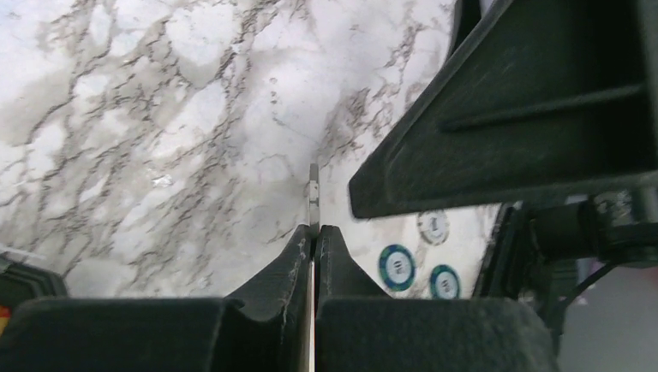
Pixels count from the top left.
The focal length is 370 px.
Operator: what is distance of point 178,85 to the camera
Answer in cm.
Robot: Approximately 25.8 centimetres.
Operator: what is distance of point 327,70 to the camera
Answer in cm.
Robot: Approximately 33.6 centimetres.
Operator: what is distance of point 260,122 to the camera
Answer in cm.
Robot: Approximately 28.5 centimetres.
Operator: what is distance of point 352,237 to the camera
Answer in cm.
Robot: Approximately 30.3 centimetres.
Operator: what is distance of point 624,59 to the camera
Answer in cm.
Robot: Approximately 9.2 centimetres.
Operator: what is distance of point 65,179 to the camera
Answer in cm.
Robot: Approximately 20.9 centimetres.
